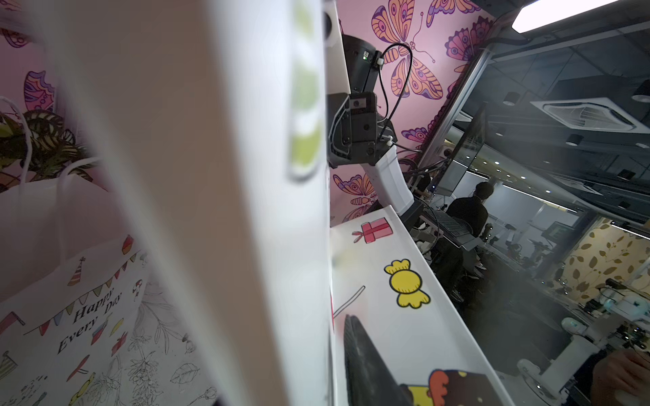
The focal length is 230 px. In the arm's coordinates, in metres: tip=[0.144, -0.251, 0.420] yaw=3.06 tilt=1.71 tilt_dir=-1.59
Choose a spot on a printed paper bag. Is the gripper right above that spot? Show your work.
Printed paper bag: at (68, 320)
Going straight down, the gripper lands: below the picture
Offset right in the picture ~ -0.204 m
Offset up in the picture ~ 0.124 m
Picture right, in the arm's axes = (cos(yaw), sin(yaw)) = (cos(3.06), sin(3.06)) = (-0.997, 0.082)
Picture up, in the arm's axes = (-sin(yaw), cos(yaw)) = (-0.082, -0.997)
Move = offset right * picture right + offset up * picture up = -0.204 * (-0.997, 0.082) + 0.124 * (-0.082, -0.997) = (0.193, -0.140) m
Target = tip + move = (0.144, -0.251) + (0.193, -0.140) = (0.337, -0.391) m
Length of the move = sqrt(0.193**2 + (-0.140)**2) = 0.238 m
Lined up (within 0.02 m)? 0.238 >= 0.02, so no
